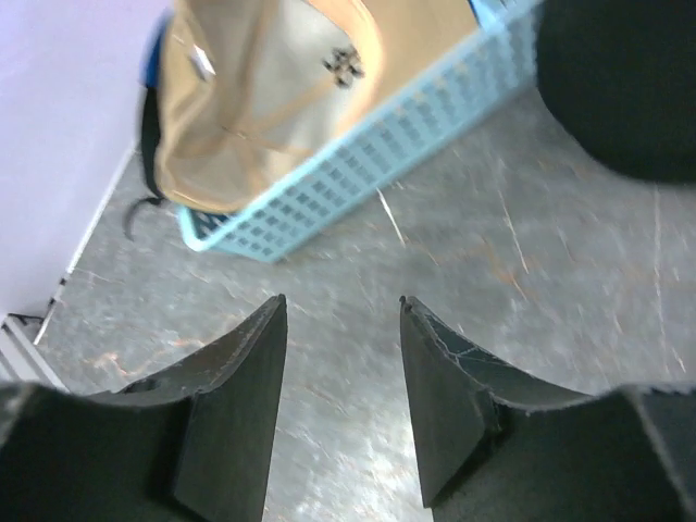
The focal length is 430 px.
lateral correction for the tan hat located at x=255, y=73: Left
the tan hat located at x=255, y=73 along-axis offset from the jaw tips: 11.8 in
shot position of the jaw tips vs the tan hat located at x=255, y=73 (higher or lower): Lower
